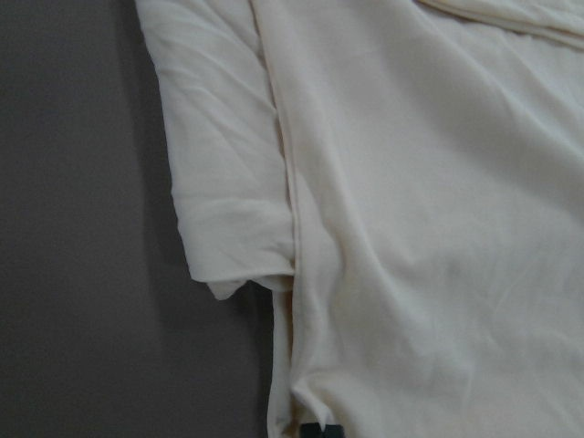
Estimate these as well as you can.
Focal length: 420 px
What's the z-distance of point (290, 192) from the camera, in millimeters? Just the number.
162
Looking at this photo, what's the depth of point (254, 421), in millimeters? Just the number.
162
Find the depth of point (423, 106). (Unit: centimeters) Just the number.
19.4
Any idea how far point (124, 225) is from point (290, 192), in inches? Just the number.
2.5
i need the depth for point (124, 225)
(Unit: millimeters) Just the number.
161
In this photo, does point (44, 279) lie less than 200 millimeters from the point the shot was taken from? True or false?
True
